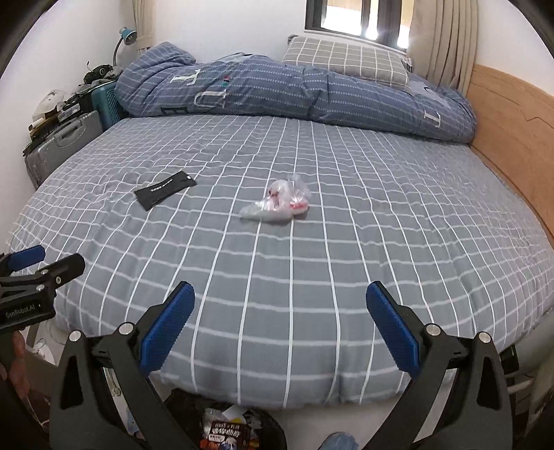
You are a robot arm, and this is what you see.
From the viewpoint of this photo, the point at 158,85 is 29 inches away.
The point at 266,182 has a depth from the camera of 16 inches.
Measured from the camera, the point at 284,342 is 7 inches away.
The distance between the lens and the point at 157,316 is 3 inches.
The point at 290,125 lies at roughly 28 inches from the camera.
